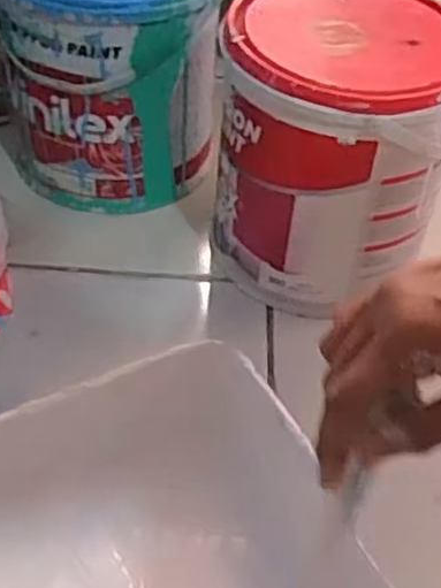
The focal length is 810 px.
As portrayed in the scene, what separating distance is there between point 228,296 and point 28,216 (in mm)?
174

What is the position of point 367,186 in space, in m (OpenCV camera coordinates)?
(0.098, -0.071, 0.528)

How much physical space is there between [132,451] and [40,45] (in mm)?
313

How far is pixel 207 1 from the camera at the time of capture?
587 millimetres

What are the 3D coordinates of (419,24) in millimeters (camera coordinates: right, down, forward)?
(142, -192, 557)

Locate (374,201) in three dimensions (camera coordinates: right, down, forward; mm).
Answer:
(105, -63, 541)

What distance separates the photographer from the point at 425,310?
30.1cm

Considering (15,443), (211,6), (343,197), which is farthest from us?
(211,6)

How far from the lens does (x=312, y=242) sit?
0.567 metres

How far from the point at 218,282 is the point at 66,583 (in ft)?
0.884

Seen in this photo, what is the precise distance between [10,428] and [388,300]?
0.239m

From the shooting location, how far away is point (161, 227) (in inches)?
27.19

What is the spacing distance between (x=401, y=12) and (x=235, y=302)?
0.249 meters

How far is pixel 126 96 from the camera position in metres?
0.613

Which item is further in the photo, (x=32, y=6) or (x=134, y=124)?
(x=134, y=124)

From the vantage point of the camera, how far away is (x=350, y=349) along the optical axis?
0.326 meters

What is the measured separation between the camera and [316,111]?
491 mm

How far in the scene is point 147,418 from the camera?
18.60 inches

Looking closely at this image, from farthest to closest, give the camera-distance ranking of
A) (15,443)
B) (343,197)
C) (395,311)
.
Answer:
(343,197) > (15,443) > (395,311)

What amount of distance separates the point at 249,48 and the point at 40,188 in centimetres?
26.4

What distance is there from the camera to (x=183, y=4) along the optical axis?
0.572m

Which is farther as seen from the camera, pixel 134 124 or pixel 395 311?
pixel 134 124
